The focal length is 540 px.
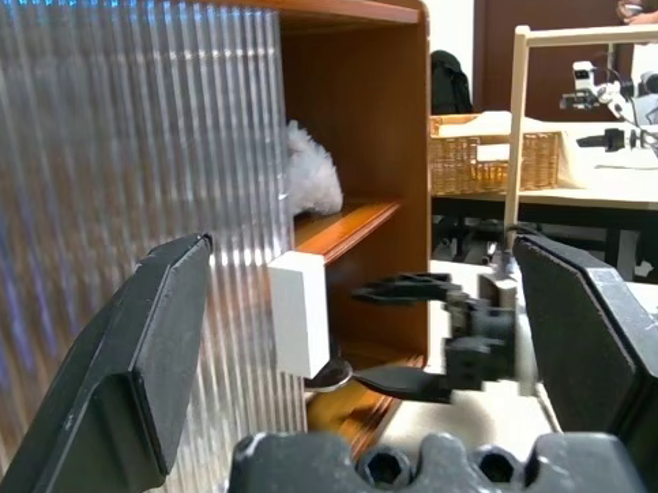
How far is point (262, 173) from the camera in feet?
0.872

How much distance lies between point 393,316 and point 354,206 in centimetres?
11.5

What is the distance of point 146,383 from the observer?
71mm

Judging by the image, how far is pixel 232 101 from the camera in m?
0.241

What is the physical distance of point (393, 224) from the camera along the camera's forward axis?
1.564 feet

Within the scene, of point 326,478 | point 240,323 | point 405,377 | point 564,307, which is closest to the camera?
point 326,478

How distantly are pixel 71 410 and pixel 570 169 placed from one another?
112.5cm

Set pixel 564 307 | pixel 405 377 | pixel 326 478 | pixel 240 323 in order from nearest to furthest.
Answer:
pixel 326 478
pixel 564 307
pixel 240 323
pixel 405 377

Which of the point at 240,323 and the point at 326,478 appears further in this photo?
the point at 240,323

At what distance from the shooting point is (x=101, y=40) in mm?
176

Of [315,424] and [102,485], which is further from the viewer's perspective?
[315,424]

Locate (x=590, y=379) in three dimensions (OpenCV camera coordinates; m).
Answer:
(0.039, 0.020, 0.081)

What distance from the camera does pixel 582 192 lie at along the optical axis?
3.334 feet

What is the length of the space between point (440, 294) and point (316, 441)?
0.368 meters

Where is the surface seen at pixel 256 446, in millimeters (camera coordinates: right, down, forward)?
(-9, 24, 65)

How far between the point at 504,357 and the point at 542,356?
0.274 m

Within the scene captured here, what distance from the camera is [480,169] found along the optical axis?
1080mm

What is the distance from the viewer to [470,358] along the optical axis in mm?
356

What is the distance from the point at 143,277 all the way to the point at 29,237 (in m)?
0.099

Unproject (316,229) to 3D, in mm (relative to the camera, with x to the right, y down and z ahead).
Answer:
(-9, -13, 393)

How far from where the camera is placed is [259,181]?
26.4 centimetres

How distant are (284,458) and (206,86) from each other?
192mm

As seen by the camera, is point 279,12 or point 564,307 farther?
point 279,12
